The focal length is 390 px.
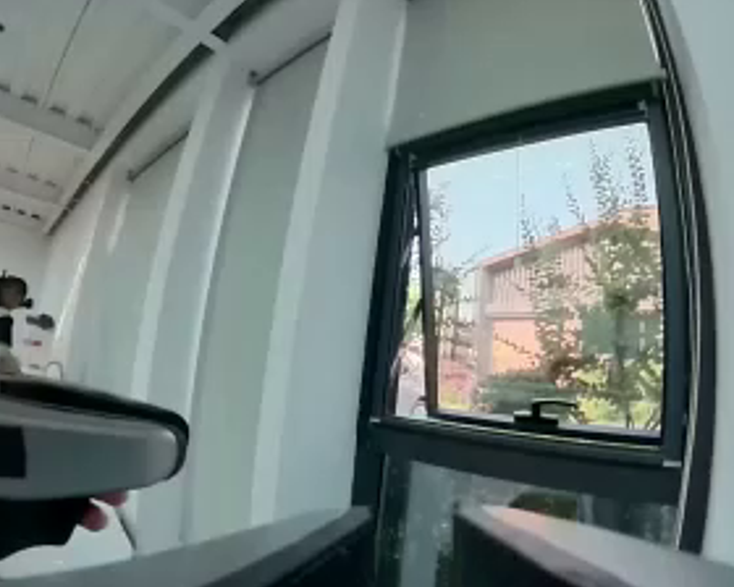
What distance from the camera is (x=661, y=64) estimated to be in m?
0.648

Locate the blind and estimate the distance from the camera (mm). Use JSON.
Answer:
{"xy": [528, 30], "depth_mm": 884}

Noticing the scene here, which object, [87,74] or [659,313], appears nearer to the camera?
[659,313]

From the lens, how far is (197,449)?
1.403 m

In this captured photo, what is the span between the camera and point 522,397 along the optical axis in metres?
0.962

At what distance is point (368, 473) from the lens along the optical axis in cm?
97.7

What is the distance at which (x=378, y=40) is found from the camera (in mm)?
1105

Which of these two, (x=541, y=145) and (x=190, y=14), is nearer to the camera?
(x=541, y=145)

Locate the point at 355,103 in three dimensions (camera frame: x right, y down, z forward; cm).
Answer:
(-3.8, -51.0, 101.3)

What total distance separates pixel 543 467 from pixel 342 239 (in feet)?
2.234

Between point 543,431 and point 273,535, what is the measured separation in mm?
992

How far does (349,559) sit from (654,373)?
0.941 meters

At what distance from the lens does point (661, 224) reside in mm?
639

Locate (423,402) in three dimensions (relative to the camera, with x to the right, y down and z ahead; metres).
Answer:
(0.164, 0.322, 1.134)

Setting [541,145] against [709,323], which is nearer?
[709,323]

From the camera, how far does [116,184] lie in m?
2.871

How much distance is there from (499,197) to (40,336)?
367.8 cm

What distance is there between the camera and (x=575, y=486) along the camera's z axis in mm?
643
